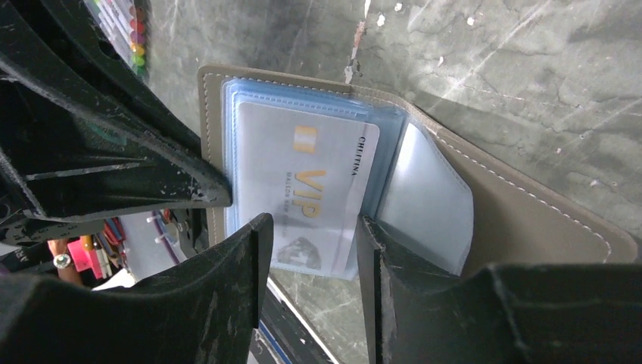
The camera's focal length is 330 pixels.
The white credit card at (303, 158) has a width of six centimetres.
